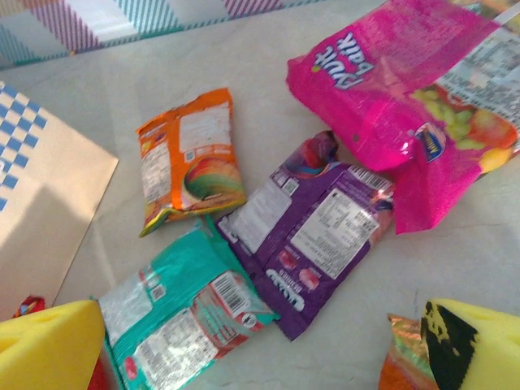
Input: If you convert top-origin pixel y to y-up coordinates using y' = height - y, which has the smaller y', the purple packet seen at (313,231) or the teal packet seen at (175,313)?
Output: The teal packet
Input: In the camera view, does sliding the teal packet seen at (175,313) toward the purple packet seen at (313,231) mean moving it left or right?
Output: Right
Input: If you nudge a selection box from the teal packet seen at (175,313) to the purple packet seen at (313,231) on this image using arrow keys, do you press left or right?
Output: Right
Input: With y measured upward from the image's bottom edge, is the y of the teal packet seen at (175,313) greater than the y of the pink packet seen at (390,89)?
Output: No
